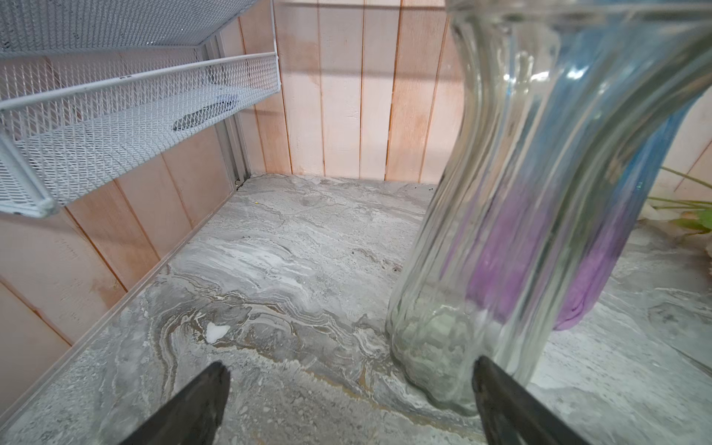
Is it more than 23 inches from the camera to pixel x=260, y=27?
Answer:
no
How far is pixel x=150, y=296 to pixel x=312, y=211?
Answer:
approximately 8.3 inches
what depth is pixel x=414, y=368 at
Answer:
approximately 7.3 inches
Work out how far pixel x=150, y=296 is from the camera's viewpoint.
Answer:
approximately 10.0 inches
